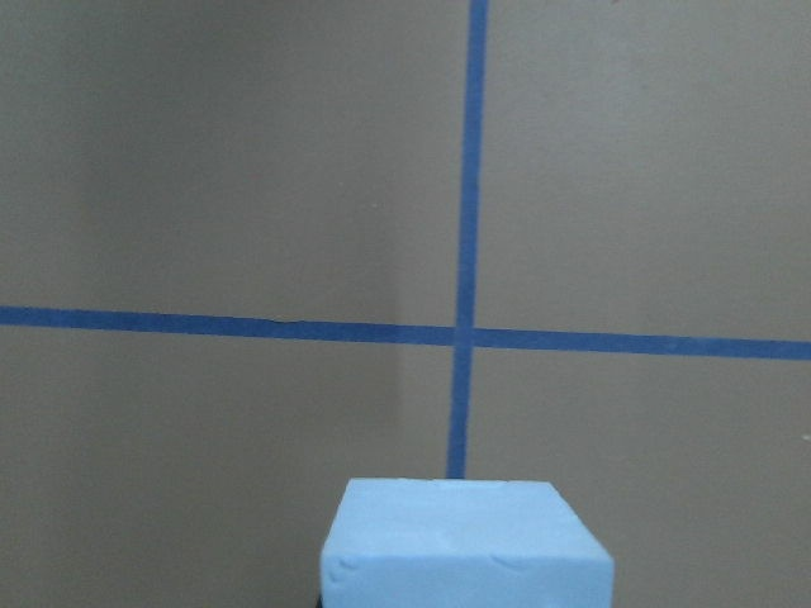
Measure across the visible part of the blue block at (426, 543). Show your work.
True size ≈ 5.7 cm
Opposite edges: (326, 543), (597, 543)
Apparent size = 597 - 326 = 271 px
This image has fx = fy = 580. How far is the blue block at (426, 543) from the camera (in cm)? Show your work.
Depth = focal length * true size / apparent size = 580 * 5.7 / 271 = 12.2 cm
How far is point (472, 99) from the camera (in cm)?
31.5
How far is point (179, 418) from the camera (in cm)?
30.3
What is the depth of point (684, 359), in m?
0.303
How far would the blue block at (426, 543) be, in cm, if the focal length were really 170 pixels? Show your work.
Depth = focal length * true size / apparent size = 170 * 5.7 / 271 = 3.6 cm
